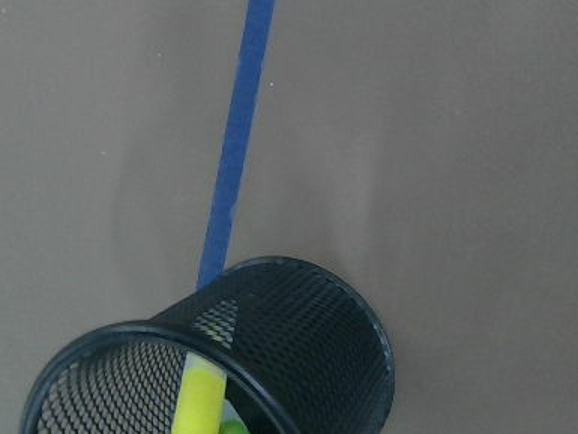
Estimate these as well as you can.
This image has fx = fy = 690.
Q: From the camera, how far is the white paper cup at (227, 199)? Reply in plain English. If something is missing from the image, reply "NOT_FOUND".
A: NOT_FOUND
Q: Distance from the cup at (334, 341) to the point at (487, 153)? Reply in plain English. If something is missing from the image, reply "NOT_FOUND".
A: The Euclidean distance from the point at (487, 153) to the cup at (334, 341) measures 7.9 cm.
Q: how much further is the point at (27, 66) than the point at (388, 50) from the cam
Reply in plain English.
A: In this image, the point at (27, 66) is behind the point at (388, 50) by roughly 4.9 cm.
